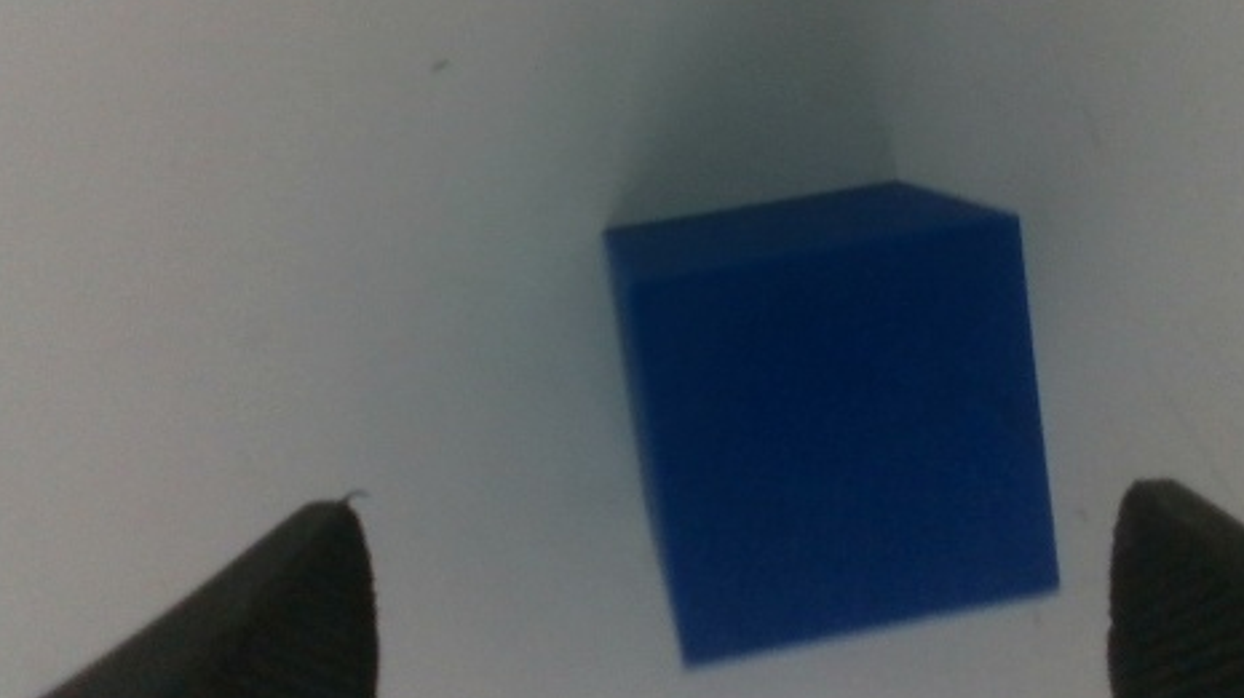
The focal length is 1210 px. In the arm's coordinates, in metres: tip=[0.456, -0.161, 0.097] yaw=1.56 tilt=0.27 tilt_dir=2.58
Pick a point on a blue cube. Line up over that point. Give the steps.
Blue cube: at (833, 421)
Where the gripper would land: (705, 478)
Error right in the picture: about 0.017 m
Error up in the picture: about 0.006 m
Picture right, in the arm's axes = (cos(yaw), sin(yaw)) = (cos(1.56), sin(1.56)) = (0.011, 1.000)
Picture up, in the arm's axes = (-sin(yaw), cos(yaw)) = (-1.000, 0.011)
Move = error right * picture right + error up * picture up = 0.017 * (0.011, 1.000) + 0.006 * (-1.000, 0.011) = (-0.006, 0.017) m
Goal = tip + move = (0.456, -0.161) + (-0.006, 0.017) = (0.450, -0.144) m
Length of the move = sqrt((-0.006)^2 + 0.017^2) = 0.018 m
Lined up before the move (within 0.02 m)? 0.018 < 0.02, so yes
